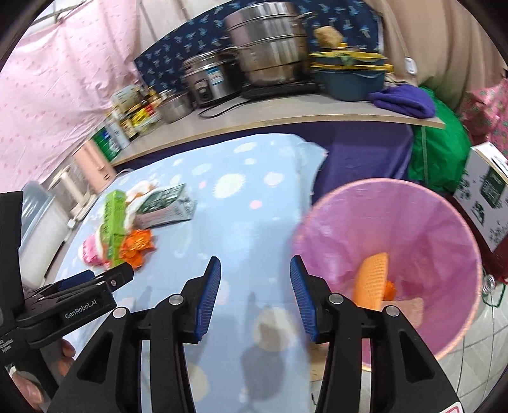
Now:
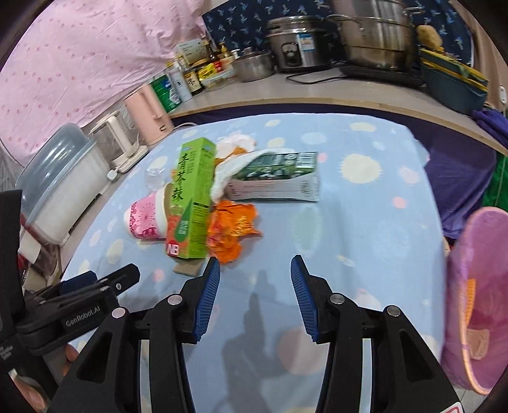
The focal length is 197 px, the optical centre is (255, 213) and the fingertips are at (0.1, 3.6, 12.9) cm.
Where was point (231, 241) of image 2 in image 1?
[132, 253]
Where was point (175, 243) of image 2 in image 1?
[107, 262]
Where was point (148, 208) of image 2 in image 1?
[92, 243]
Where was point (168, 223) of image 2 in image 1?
[103, 250]
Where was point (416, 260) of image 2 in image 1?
[264, 247]
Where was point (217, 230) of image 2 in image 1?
[125, 248]
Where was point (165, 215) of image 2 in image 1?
[101, 245]
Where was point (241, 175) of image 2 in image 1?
[140, 211]
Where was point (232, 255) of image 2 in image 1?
[135, 263]
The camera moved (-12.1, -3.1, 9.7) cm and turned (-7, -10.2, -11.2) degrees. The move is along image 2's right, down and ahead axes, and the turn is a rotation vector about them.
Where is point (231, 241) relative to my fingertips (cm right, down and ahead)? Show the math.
Same point in image 1: (132, 253)
Lens distortion: too large to triangulate
Depth: about 18.9 cm
Right of the camera = (x - centre x) * depth / focal length = (231 - 255) * 18.9 / 197 = -2.3 cm
Down from the camera = (y - centre y) * depth / focal length = (241 - 213) * 18.9 / 197 = 2.7 cm
Offset = (right, down, depth) - fingertips = (-2.3, 2.7, 18.9) - (0.1, 3.6, 12.9) = (-2.4, -0.9, 6.0) cm
Between the fingers? no
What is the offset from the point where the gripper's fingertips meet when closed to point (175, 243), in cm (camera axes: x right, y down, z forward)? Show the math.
Same point in image 1: (107, 262)
Lens distortion: too large to triangulate
Depth: about 21.2 cm
Right of the camera: about -9.2 cm
Down from the camera: about 3.4 cm
Offset = (right, down, depth) - fingertips = (-9.2, 3.4, 21.2) - (0.1, 3.6, 12.9) = (-9.3, -0.2, 8.3) cm
Between the fingers? no
